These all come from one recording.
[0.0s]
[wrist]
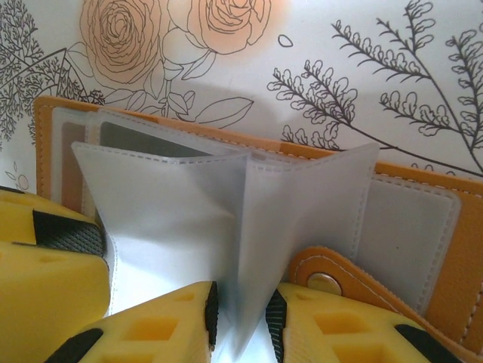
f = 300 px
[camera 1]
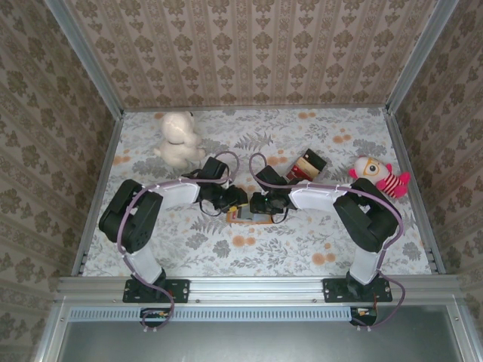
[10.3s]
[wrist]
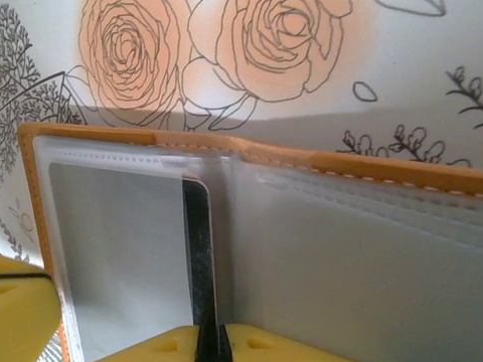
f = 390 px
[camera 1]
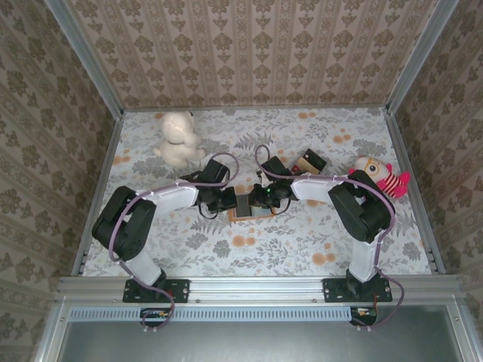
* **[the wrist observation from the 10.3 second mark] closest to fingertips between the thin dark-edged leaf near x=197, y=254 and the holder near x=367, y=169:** the thin dark-edged leaf
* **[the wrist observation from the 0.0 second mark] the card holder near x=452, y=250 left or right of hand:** right
